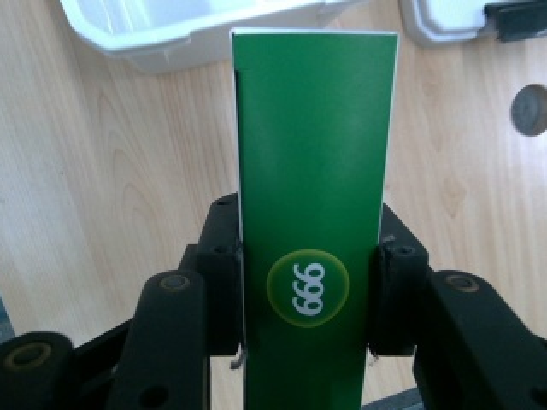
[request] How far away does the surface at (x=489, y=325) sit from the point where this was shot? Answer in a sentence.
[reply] Measured from the camera, the surface at (x=489, y=325) is 6.3 centimeters away.
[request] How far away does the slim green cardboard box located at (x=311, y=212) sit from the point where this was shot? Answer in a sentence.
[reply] Measured from the camera, the slim green cardboard box located at (x=311, y=212) is 7.9 centimeters away.
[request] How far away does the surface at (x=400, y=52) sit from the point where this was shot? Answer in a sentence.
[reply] Measured from the camera, the surface at (x=400, y=52) is 33.1 centimeters away.
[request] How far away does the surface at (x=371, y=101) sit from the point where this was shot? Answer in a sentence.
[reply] Measured from the camera, the surface at (x=371, y=101) is 7.3 centimeters away.
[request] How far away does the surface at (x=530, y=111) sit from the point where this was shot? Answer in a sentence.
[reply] Measured from the camera, the surface at (x=530, y=111) is 36.4 centimeters away.
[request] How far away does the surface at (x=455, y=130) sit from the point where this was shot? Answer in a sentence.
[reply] Measured from the camera, the surface at (x=455, y=130) is 35.2 centimeters away.
